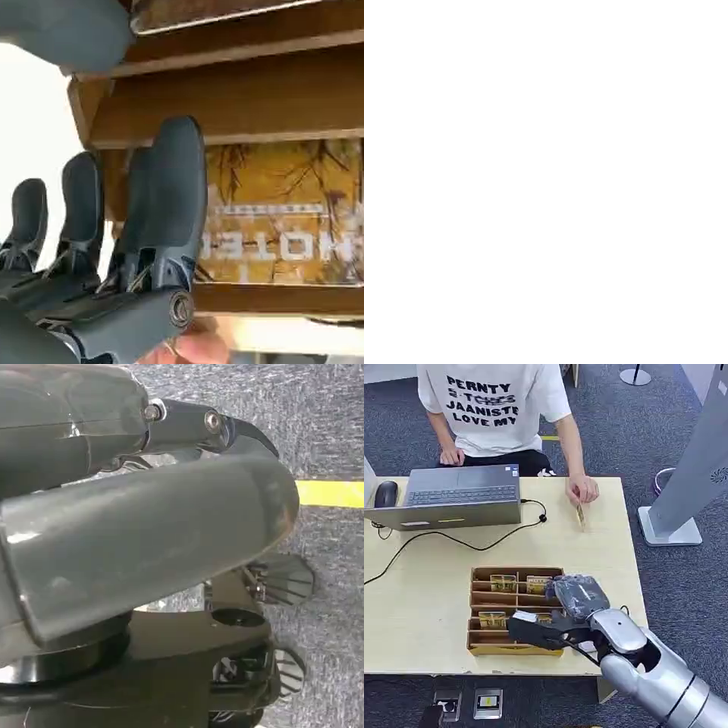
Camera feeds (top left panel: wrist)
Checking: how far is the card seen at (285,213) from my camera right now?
14 centimeters
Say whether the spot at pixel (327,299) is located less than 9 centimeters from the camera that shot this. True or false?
False
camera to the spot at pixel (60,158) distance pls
33 centimeters
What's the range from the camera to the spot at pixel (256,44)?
12 centimeters
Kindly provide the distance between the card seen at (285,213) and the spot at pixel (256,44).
5 centimeters
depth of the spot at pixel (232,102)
14 centimeters
